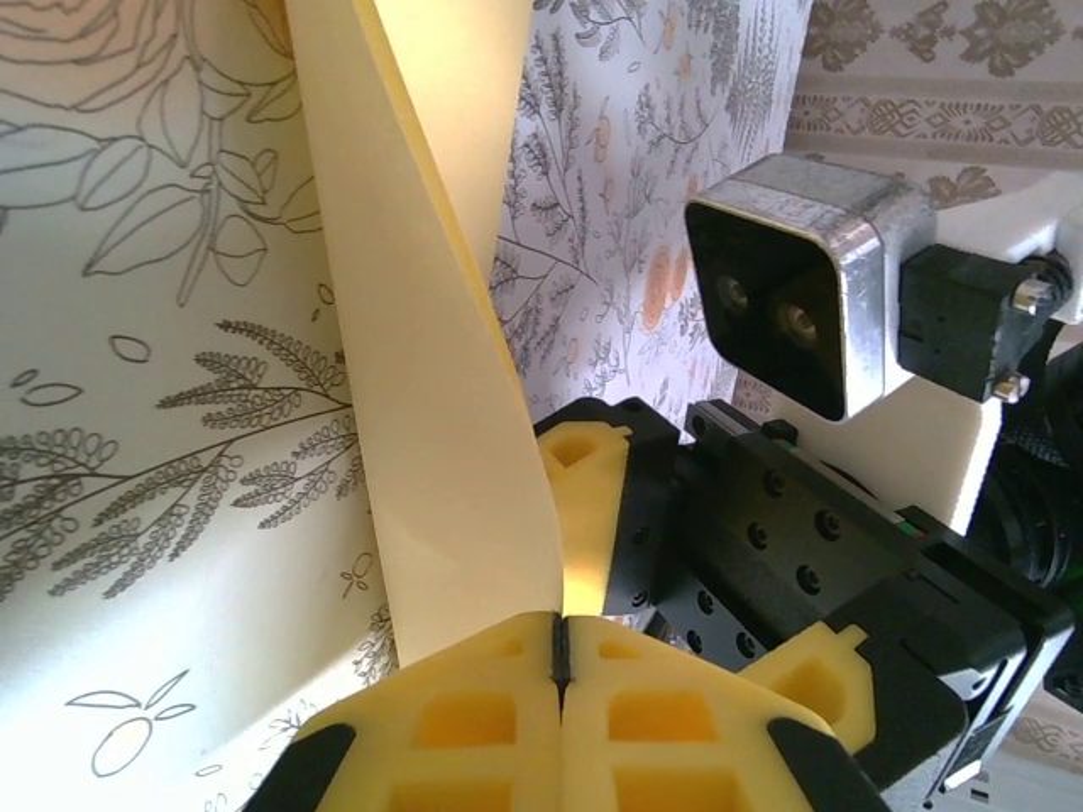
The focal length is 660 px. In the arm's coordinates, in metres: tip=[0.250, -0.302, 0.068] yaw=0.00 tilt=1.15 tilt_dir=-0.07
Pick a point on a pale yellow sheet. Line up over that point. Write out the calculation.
Pale yellow sheet: at (467, 532)
Where the gripper would land: (273, 548)
Error right in the image ≈ 0.018 m
Error up in the image ≈ -0.001 m
Image right, in the arm's axes = (cos(yaw), sin(yaw)) = (cos(0.00), sin(0.00)) = (1.000, 0.000)
Image up, in the arm's axes = (-sin(yaw), cos(yaw)) = (0.000, 1.000)
Move = error right × image right + error up × image up = 0.018 × (1.000, 0.000) + (-0.001) × (0.000, 1.000) = (0.018, -0.001) m
Goal = tip + move = (0.250, -0.302) + (0.018, -0.001) = (0.268, -0.303) m
Length of the move = √(0.018² + (-0.001)²) = 0.018 m
Lined up before moving (within 0.02 m)? 0.018 < 0.02, so yes
